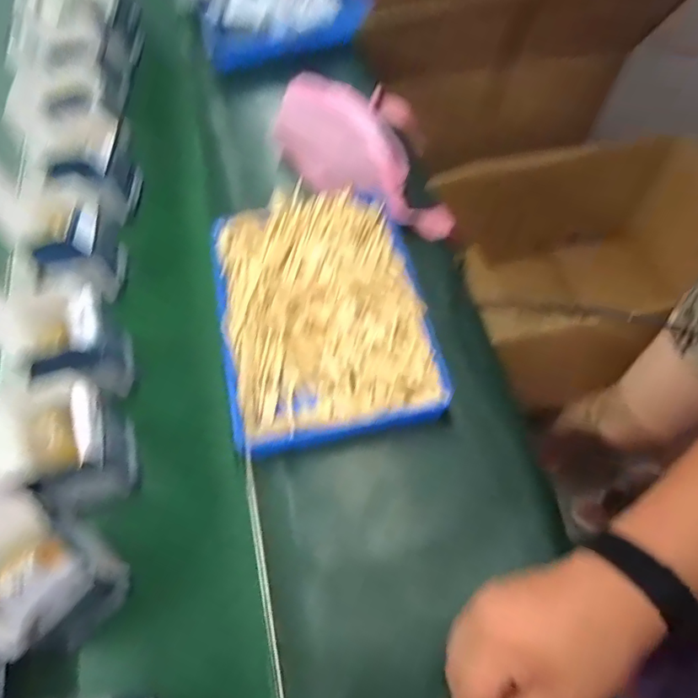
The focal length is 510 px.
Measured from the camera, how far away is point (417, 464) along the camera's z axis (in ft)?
2.002

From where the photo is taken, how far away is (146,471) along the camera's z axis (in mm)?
581

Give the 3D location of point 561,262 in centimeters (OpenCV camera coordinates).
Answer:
(47.4, -19.1, 118.4)

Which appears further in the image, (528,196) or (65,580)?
(528,196)

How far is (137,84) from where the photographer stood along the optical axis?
880 mm

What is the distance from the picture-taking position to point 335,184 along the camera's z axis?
2.456ft

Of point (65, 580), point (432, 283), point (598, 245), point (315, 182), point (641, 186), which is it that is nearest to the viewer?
point (65, 580)

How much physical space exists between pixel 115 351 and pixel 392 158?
1.442 ft

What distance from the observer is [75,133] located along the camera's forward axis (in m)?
0.695

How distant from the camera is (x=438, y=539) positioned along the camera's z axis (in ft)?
1.954

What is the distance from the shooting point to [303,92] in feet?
2.225

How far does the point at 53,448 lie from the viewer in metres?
0.463

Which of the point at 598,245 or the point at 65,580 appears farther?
the point at 598,245

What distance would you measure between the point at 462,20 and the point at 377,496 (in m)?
0.913

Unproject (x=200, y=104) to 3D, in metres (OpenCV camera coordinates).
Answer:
(-0.272, -0.442, 0.938)

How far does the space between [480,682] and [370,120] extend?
650 millimetres

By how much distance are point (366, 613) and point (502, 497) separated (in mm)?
208

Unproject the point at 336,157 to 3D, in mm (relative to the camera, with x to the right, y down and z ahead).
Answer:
(-18, -258, 706)

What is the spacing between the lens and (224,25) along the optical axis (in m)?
0.908

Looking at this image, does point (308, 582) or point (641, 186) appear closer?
point (308, 582)

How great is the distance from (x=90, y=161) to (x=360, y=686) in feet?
2.363

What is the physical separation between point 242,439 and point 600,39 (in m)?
1.168

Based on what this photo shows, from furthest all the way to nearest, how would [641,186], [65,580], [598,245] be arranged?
1. [598,245]
2. [641,186]
3. [65,580]
